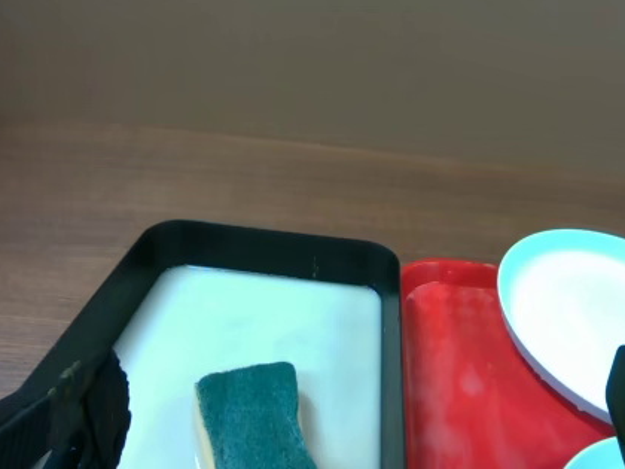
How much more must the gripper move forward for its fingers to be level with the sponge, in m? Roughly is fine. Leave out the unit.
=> 0.11
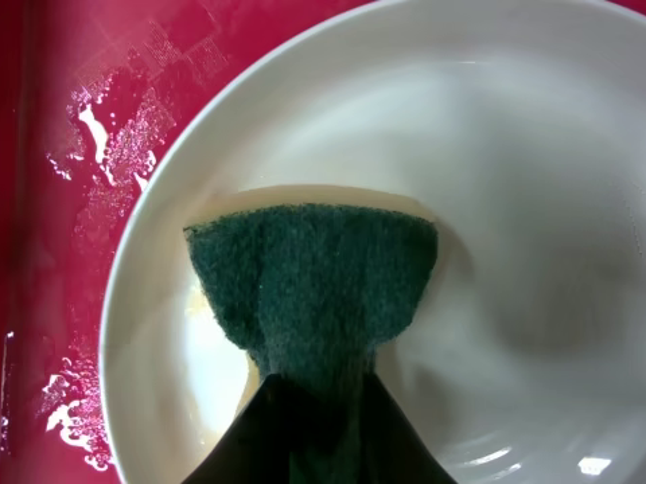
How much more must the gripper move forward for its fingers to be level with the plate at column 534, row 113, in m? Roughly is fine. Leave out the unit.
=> 0.05
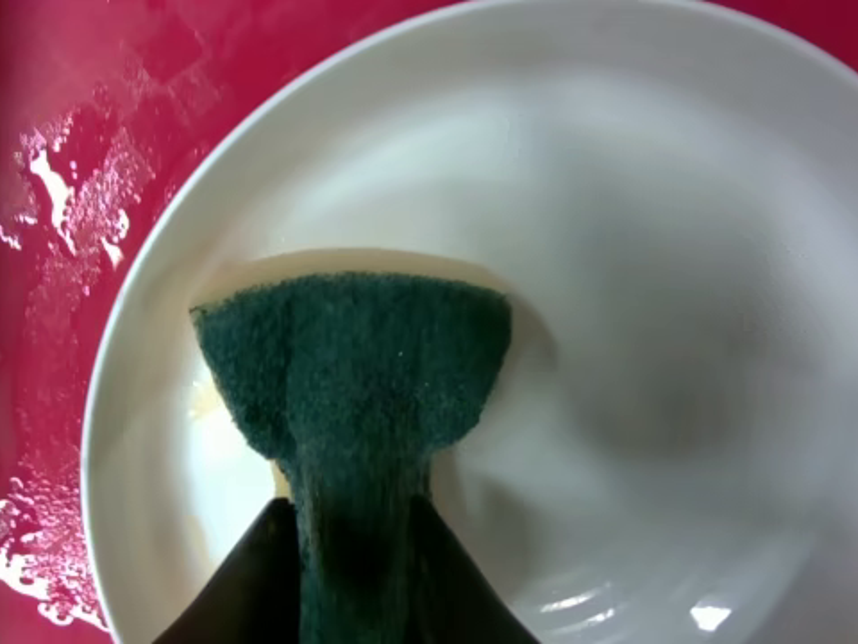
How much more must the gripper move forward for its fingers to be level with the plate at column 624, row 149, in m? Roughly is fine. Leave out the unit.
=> 0.05
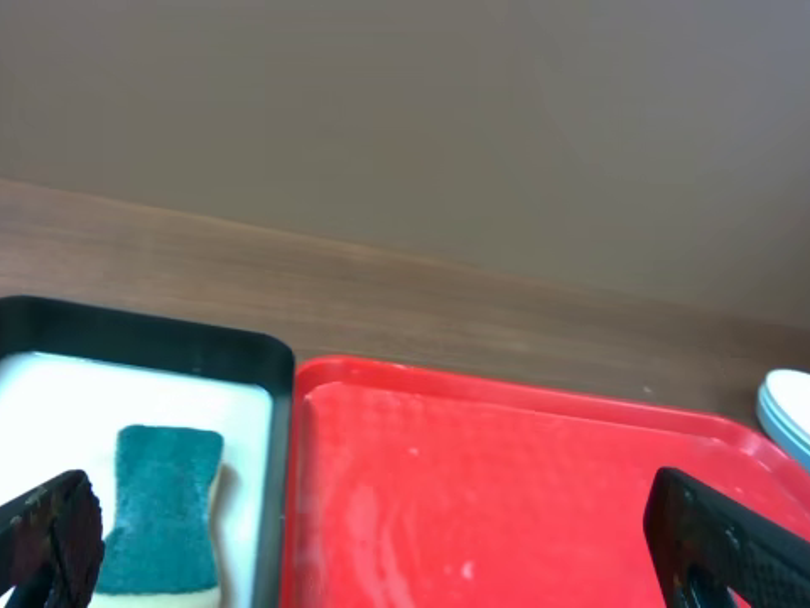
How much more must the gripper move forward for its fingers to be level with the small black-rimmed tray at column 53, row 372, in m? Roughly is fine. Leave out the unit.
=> 0.21
